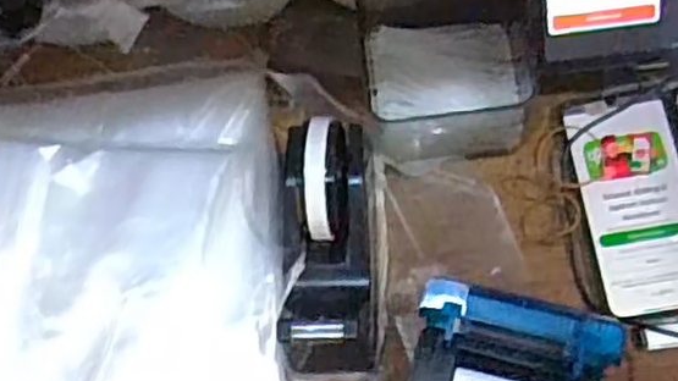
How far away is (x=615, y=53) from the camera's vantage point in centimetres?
59.2

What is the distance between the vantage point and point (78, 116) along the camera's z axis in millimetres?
658

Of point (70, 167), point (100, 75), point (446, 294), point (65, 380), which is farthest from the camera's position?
point (100, 75)

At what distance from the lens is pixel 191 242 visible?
56.4cm

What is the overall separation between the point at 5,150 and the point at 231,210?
17.6 centimetres

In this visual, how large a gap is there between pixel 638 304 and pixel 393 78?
23.8 centimetres

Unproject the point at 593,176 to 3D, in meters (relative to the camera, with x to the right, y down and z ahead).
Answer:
(0.179, -0.010, 0.590)

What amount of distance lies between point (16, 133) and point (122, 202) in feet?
0.399

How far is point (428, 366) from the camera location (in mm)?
495

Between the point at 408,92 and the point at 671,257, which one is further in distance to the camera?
the point at 408,92

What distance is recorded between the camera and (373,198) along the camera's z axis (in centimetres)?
59.5

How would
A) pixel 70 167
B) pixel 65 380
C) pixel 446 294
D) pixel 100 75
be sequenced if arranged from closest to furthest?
pixel 446 294 → pixel 65 380 → pixel 70 167 → pixel 100 75

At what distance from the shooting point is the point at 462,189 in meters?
0.613

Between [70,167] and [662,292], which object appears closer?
[662,292]

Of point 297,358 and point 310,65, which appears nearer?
point 297,358

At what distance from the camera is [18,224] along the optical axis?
597 millimetres

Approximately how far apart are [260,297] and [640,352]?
0.251 meters

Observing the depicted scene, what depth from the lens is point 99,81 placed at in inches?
26.80

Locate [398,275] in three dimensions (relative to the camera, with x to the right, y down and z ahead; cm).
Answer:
(4.1, 5.9, 58.7)

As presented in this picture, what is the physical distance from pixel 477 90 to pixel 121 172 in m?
0.259

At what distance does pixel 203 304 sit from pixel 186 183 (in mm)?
84

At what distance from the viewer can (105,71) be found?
27.24 inches

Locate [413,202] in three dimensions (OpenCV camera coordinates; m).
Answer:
(0.054, 0.008, 0.612)
